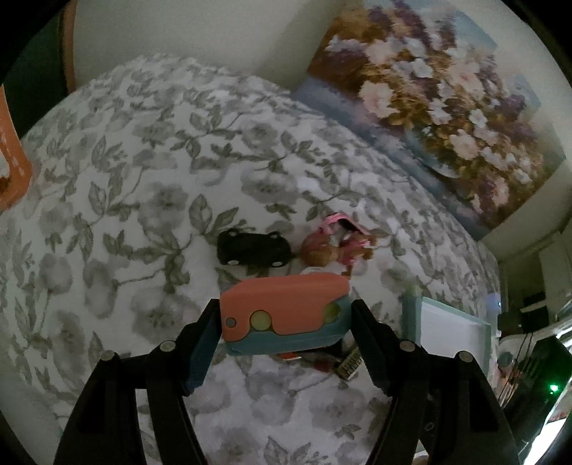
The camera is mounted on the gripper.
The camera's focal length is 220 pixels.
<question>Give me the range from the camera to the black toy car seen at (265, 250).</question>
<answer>21.5 cm</answer>
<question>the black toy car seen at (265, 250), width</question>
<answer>3.3 cm</answer>
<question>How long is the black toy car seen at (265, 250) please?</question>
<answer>7.5 cm</answer>
